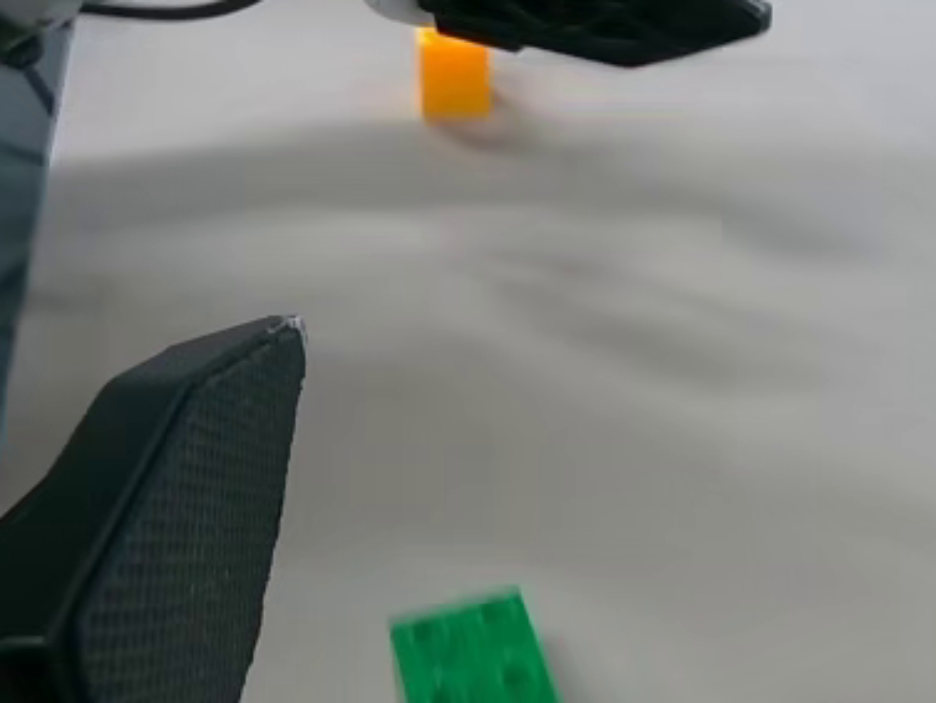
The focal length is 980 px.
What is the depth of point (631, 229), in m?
0.376
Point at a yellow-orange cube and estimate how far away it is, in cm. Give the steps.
Position in the image: (458, 73)
Edges: (417, 80), (491, 77)
Apparent size = sqrt((491 - 417)**2 + (80 - 77)**2) = 74 px
True size ~ 3.2 cm
Depth = focal length * true size / apparent size = 980 * 3.2 / 74 = 42.4 cm
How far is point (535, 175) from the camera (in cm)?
40.2
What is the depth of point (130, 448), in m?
0.069
